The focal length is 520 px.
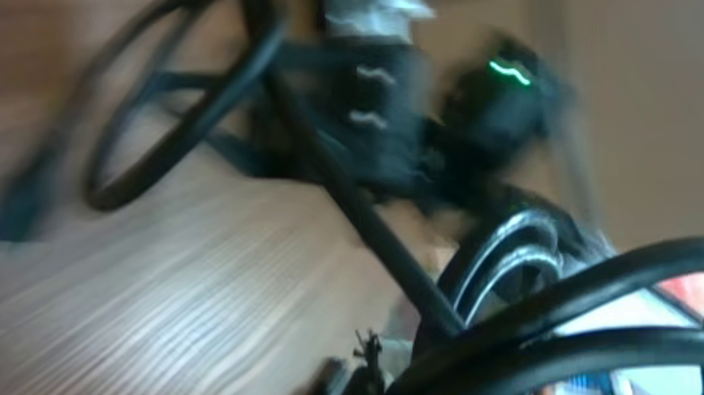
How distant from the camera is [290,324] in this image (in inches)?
20.48

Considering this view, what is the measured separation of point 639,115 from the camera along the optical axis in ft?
2.313

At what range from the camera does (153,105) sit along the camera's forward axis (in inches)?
14.21

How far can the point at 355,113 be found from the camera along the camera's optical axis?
0.241m

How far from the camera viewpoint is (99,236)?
1.074 feet

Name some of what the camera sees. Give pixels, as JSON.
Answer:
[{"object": "looped cables", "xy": [615, 338]}]

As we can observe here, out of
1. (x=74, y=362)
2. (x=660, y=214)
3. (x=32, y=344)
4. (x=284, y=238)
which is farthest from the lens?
(x=660, y=214)

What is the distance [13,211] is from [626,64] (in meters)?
0.716

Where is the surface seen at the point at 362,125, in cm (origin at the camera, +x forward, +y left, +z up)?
(24.0, -0.5, 3.3)

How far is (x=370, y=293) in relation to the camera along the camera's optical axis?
0.697 m

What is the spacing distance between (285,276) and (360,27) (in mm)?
288

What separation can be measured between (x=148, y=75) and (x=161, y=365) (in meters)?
0.199

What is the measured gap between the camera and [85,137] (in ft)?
1.041

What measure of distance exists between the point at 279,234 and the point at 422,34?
17.88 inches

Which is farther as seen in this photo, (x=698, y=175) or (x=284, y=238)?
(x=698, y=175)

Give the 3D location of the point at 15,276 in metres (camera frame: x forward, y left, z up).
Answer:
(0.284, 0.173, -0.041)

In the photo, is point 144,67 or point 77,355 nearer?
point 77,355

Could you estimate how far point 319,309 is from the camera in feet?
1.877
